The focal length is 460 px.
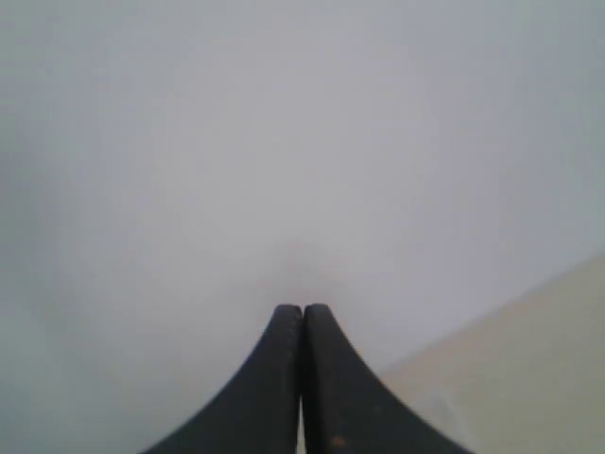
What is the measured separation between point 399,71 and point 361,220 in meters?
0.211

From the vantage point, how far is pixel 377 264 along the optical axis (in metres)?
0.686

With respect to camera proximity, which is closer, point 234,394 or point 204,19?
point 234,394

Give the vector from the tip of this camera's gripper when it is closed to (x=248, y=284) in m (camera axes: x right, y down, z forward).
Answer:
(-0.082, 0.086, 0.605)

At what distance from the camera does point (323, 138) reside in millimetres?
654

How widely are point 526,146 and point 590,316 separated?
0.223 metres

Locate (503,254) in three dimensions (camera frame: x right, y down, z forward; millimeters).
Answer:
(282, 65, 655)

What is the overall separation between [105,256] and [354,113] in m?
0.453

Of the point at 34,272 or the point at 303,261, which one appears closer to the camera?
the point at 303,261

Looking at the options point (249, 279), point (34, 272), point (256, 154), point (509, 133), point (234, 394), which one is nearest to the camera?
point (234, 394)

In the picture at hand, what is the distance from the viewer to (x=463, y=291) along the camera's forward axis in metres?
0.675

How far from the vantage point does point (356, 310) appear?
0.708 meters

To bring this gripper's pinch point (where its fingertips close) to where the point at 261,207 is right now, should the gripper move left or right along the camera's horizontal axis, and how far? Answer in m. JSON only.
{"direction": "left", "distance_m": 0.059}

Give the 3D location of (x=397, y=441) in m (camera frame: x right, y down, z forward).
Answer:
(0.013, 0.031, 0.063)

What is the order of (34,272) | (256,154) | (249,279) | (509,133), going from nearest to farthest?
(509,133)
(256,154)
(249,279)
(34,272)

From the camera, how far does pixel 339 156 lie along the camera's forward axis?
65.7cm

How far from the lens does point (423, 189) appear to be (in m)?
0.650

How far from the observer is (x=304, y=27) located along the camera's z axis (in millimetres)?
623

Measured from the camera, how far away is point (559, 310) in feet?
1.881

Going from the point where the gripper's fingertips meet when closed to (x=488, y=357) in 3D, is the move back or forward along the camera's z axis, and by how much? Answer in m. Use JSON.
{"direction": "forward", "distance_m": 0.451}

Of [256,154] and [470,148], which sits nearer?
[470,148]

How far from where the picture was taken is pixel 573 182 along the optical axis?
62.0cm

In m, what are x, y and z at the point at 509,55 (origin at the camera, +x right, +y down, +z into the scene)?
(0.262, -0.193, 0.592)

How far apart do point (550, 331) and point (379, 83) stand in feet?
1.212

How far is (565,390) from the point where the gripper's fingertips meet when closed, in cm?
44.7

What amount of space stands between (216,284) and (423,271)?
1.044 ft

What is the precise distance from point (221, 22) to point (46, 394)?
705 millimetres
